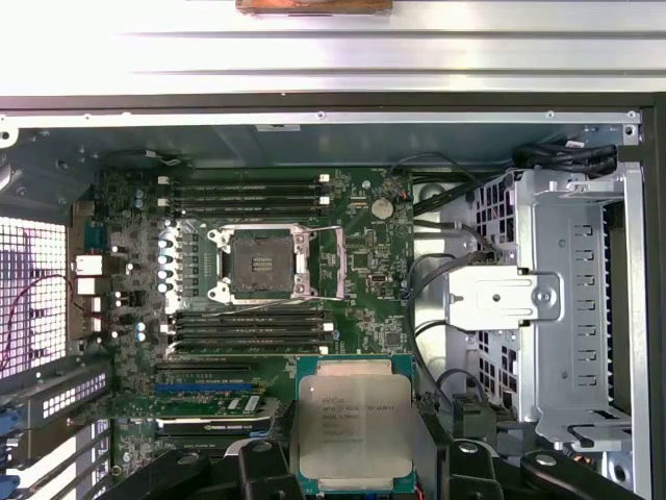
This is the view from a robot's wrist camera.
the surface at [255, 99] distance to camera ... 9.4 in
spatial distance the surface at [51, 61] to the surface at [148, 151] ... 7.0 in
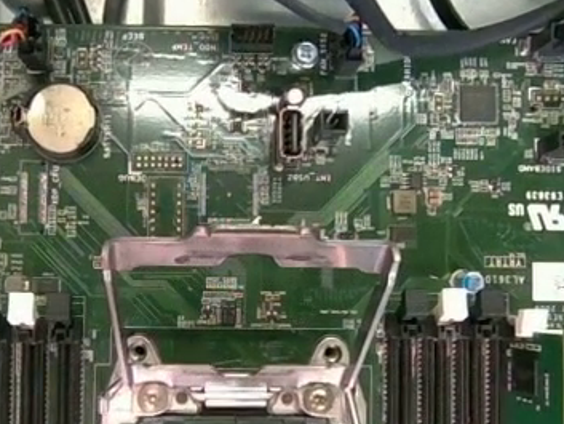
the surface at [475, 388] distance to camera ... 7.3 in
spatial distance the surface at [352, 309] to the surface at [475, 388] ... 1.6 in
